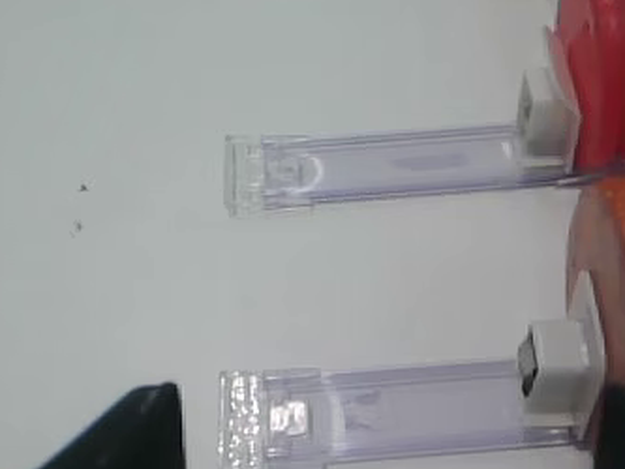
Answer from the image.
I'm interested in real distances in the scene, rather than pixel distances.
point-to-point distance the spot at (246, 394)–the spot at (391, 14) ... 18.3 cm
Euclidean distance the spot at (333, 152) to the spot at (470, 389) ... 11.2 cm
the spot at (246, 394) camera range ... 32.1 cm
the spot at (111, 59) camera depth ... 41.1 cm
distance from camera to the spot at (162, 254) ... 35.4 cm
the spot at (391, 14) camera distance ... 40.4 cm
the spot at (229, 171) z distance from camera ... 37.0 cm
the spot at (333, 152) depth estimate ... 36.6 cm
